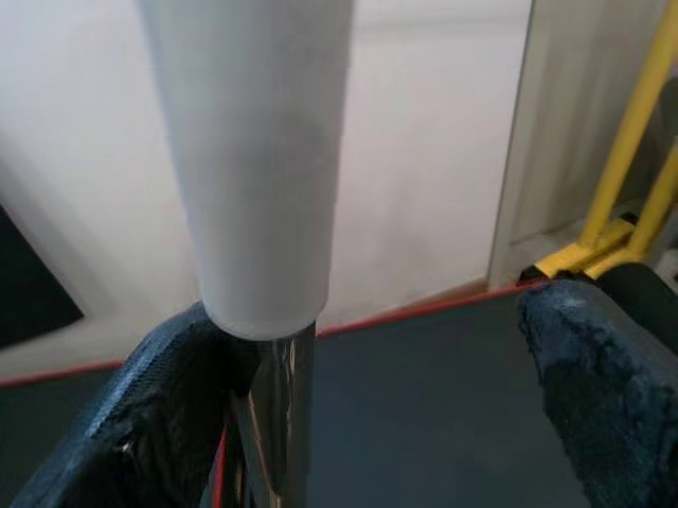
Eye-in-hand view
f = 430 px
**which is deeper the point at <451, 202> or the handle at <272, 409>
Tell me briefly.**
Probably the point at <451, 202>.

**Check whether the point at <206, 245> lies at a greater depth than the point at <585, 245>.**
Nope

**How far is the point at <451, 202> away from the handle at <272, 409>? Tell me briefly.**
The distance is about 0.762m.

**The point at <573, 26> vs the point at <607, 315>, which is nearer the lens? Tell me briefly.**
The point at <607, 315> is closer to the camera.

